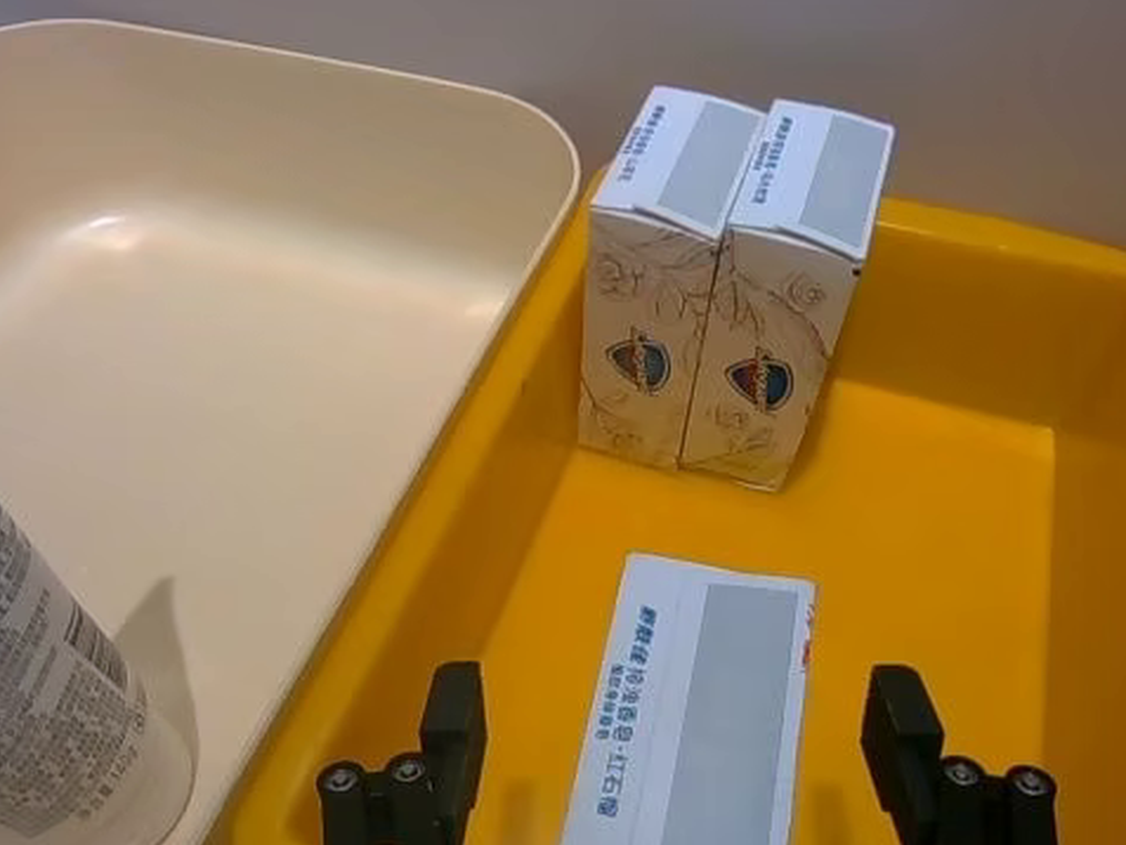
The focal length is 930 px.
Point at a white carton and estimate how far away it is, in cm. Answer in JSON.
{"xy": [808, 204], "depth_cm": 23.2}
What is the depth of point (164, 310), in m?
0.360
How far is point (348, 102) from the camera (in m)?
0.329
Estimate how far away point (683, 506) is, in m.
0.303
